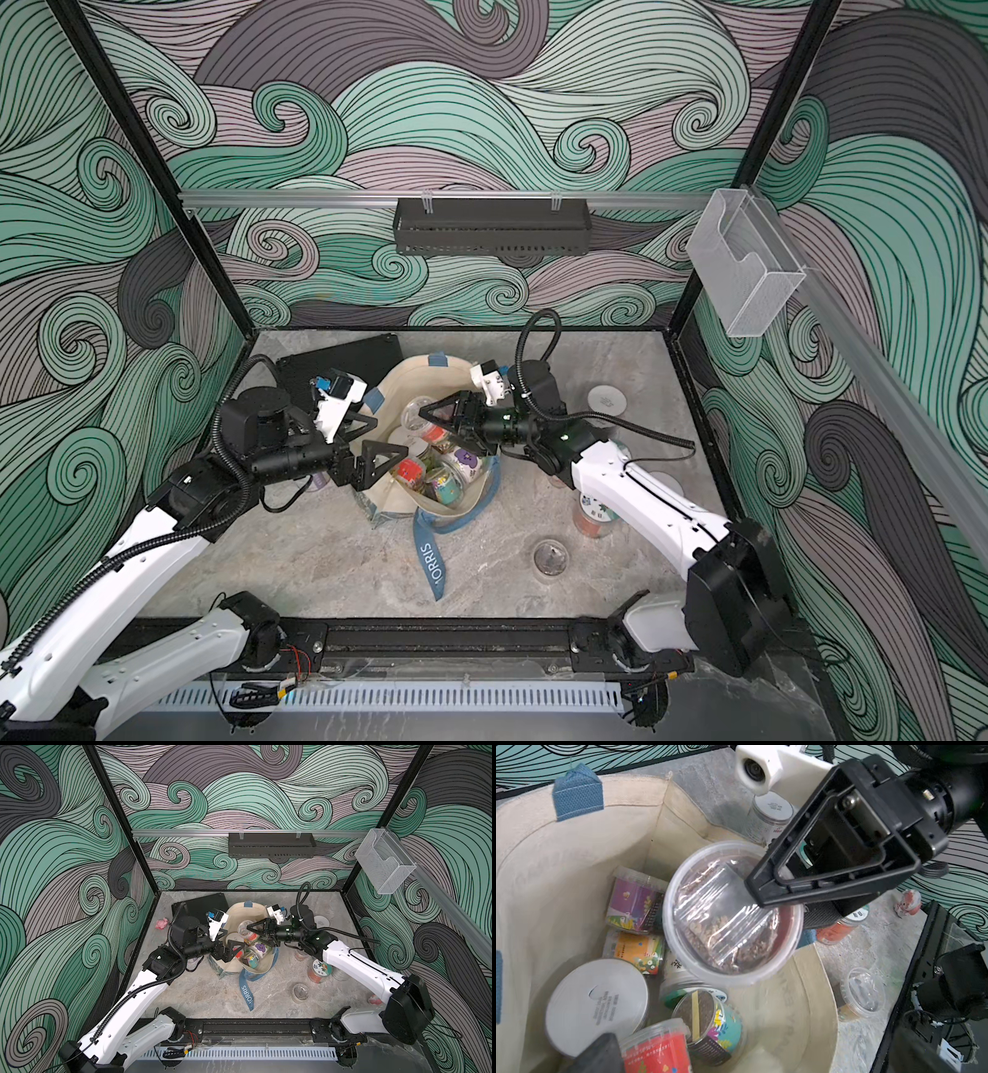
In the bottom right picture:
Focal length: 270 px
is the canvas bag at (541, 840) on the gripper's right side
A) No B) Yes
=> A) No
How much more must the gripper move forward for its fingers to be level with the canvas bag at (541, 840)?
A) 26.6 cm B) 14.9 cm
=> B) 14.9 cm
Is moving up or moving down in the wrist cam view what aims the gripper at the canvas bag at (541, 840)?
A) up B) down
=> A) up
